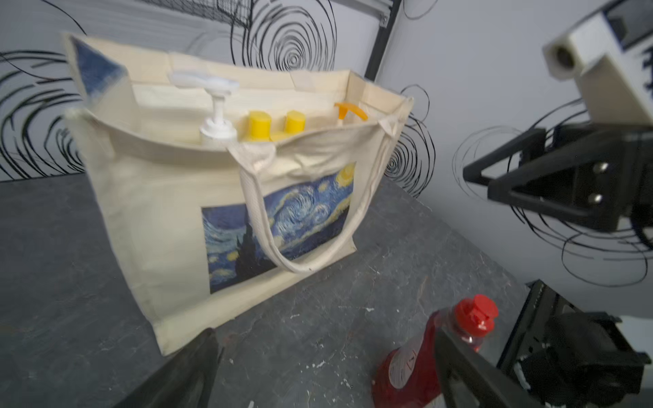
What's the forward offset of the cream shopping bag at (225, 221) from the fingertips along the tool axis? [millimeters] Leave out the unit.
Answer: 128
How far left or right should I steer the arm to line up with the cream shopping bag at (225, 221)? [millimeters] Leave out the unit. Count right as positive.
Answer: -95
